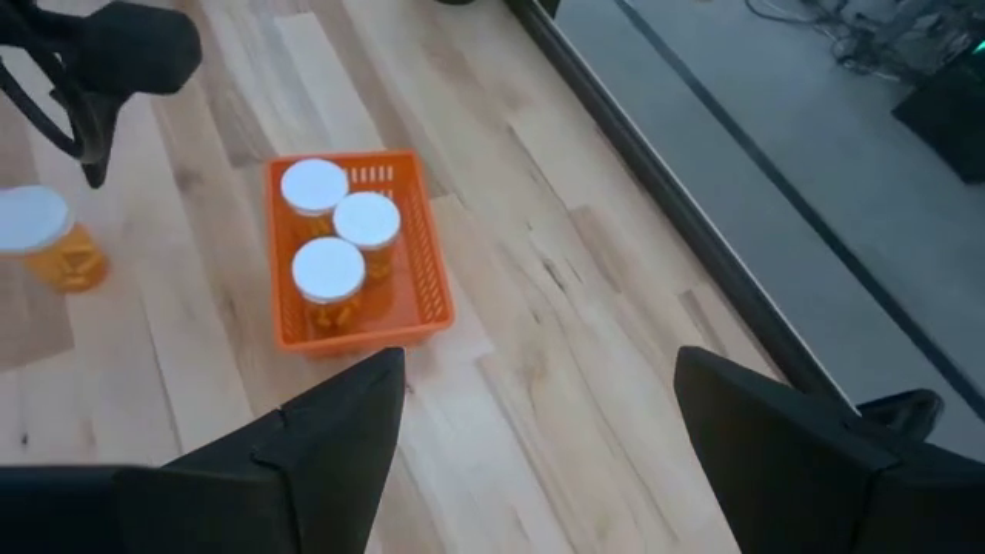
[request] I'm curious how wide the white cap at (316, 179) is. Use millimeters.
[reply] 44 millimeters.
